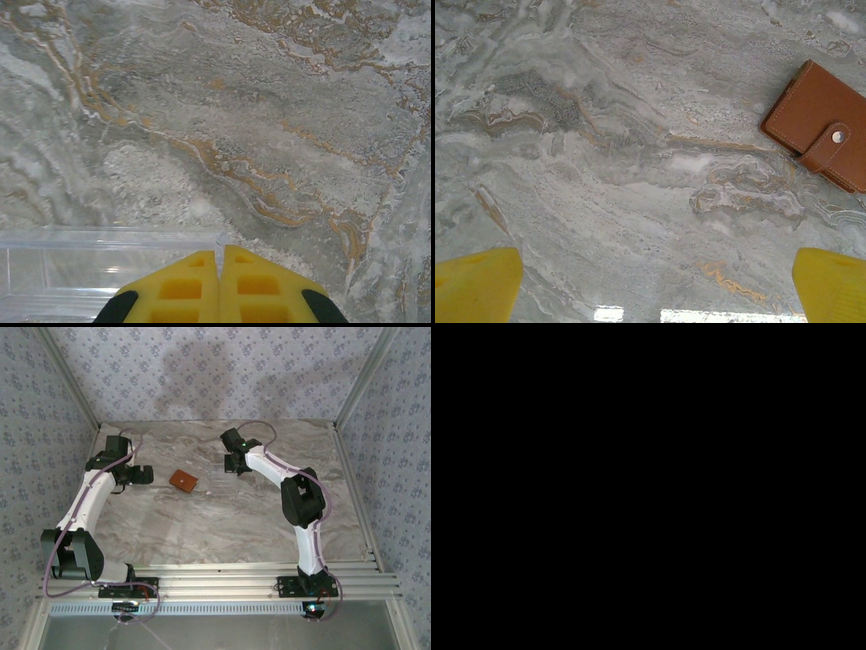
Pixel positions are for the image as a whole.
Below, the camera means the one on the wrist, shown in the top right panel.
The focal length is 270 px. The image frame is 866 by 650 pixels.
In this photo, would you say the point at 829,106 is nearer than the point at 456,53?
Yes

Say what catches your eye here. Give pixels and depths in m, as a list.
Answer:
- card holder (822, 125): 0.229 m

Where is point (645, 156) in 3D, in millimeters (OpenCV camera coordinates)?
(-4, -4, 250)

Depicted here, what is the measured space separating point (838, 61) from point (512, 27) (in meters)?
0.31

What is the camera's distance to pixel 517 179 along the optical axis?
0.25 m

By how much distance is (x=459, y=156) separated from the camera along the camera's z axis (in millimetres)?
252

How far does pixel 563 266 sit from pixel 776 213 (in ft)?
0.66

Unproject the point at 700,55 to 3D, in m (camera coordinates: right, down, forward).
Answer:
(0.047, -0.099, 0.252)

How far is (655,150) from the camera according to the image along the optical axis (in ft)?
0.82

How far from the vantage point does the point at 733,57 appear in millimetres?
252

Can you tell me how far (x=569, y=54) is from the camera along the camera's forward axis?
25.3cm

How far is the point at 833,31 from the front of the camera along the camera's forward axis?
25.1 centimetres

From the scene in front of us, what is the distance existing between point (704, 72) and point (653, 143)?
8.2 centimetres

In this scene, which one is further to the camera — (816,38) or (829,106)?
(816,38)

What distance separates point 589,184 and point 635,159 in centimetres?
4.8

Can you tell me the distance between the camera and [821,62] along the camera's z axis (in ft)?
0.82

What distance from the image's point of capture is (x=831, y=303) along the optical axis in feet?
0.24
